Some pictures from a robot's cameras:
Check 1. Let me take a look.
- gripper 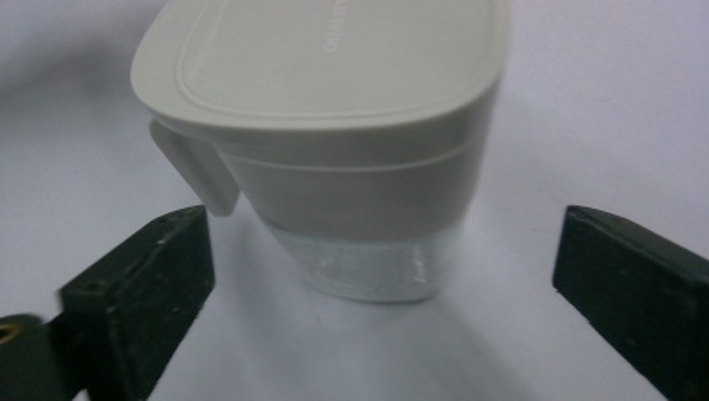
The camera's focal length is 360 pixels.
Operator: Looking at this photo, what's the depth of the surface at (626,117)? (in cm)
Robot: Its depth is about 19.4 centimeters.
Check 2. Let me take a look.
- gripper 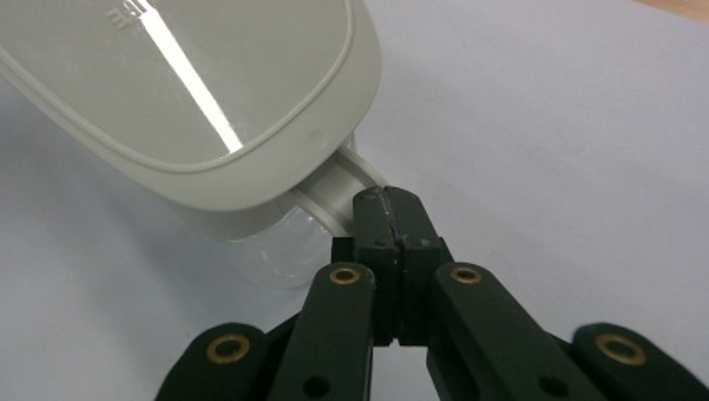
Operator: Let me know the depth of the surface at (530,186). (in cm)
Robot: 19.5 centimeters, roughly.
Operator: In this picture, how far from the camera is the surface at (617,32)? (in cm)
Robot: Around 24.0 centimeters.
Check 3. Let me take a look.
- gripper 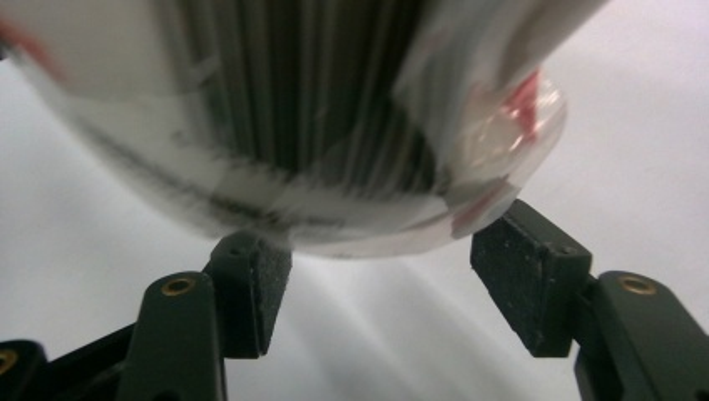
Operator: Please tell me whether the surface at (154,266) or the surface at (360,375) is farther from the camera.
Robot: I'd go with the surface at (154,266).
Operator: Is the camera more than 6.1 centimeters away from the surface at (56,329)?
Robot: Yes
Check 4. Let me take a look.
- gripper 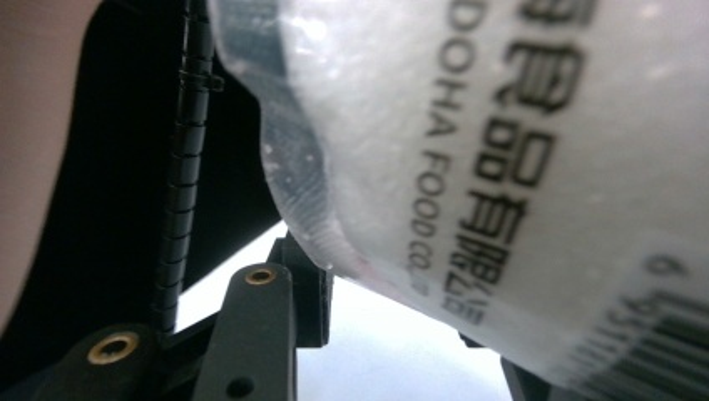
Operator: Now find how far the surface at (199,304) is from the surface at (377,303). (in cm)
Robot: About 19.8 centimeters.
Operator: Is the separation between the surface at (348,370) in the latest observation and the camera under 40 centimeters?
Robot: Yes
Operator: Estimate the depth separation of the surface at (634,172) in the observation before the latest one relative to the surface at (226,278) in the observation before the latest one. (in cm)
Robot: Close to 8.9 centimeters.
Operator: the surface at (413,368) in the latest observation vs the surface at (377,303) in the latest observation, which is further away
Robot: The surface at (377,303) in the latest observation is further away.
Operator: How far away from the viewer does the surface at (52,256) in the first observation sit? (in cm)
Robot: Its depth is about 20.2 centimeters.
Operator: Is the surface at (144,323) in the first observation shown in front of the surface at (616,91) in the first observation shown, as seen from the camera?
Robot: Yes
